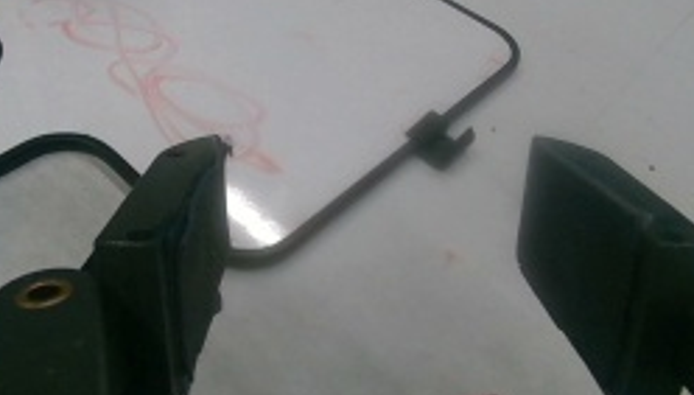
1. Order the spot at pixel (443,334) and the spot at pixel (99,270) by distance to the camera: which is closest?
The spot at pixel (99,270)
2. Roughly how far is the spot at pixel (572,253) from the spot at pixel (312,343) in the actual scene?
8.9 centimetres
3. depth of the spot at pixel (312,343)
16.5 centimetres
